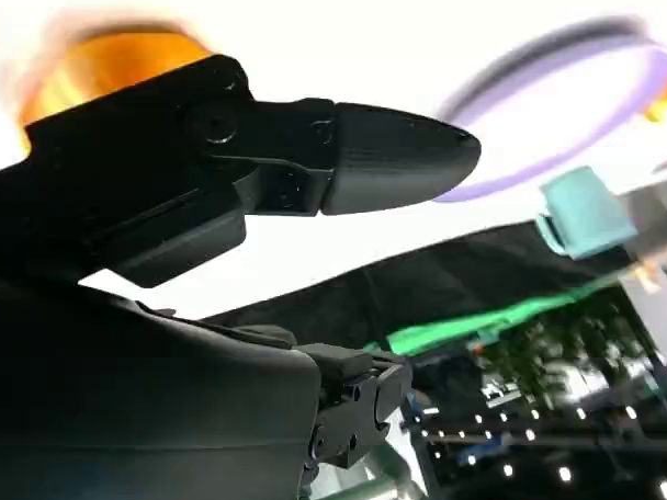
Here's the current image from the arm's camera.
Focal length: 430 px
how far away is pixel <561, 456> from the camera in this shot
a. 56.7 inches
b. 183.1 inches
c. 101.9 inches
b
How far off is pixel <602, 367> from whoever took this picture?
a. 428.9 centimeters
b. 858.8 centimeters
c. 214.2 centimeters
a
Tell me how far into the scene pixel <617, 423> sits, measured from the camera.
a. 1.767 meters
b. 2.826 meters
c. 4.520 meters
c
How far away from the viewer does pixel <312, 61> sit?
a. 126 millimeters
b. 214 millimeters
b
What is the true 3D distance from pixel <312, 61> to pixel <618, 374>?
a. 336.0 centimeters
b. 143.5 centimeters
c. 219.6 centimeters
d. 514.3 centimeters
d
